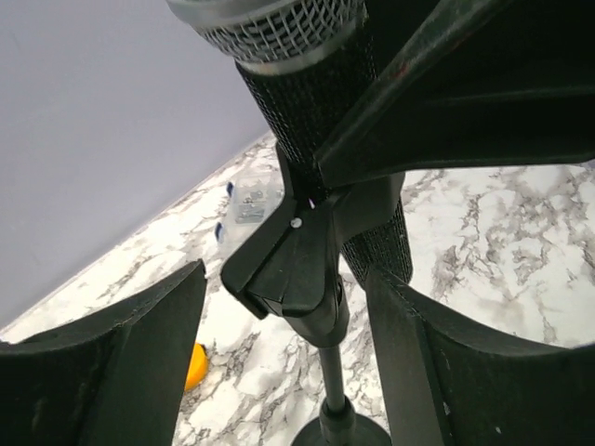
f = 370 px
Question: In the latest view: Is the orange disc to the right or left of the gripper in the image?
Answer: Left.

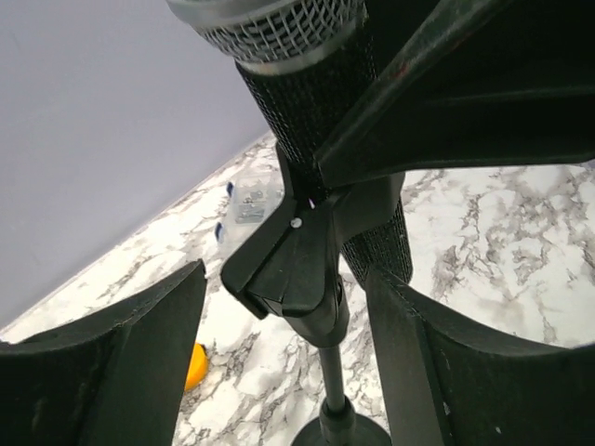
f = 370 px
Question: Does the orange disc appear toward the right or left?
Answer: Left.

